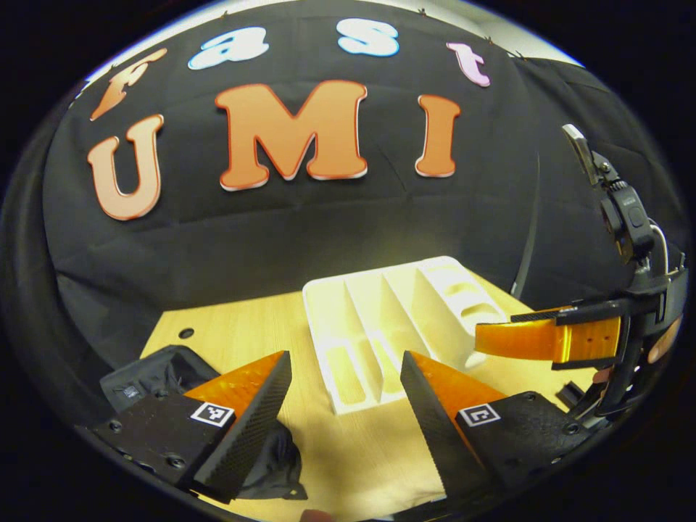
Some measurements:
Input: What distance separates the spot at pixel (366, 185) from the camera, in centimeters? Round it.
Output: about 61 cm
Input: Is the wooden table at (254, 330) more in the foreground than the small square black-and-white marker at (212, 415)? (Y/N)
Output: N
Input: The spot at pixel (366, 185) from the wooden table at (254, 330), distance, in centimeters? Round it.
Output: about 55 cm
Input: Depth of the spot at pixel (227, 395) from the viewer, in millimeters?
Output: about 79 mm
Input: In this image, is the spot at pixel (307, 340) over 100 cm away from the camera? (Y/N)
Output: N
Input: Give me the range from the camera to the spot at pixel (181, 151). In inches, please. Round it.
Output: about 16 in
